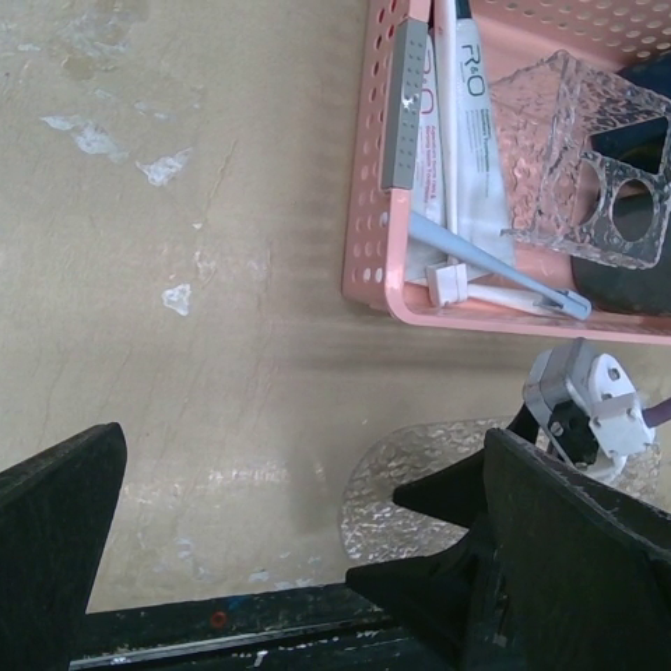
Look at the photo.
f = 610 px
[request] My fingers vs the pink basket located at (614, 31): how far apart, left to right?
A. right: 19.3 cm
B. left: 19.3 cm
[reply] A.
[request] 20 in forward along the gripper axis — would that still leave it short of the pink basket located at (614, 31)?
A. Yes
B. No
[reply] B.
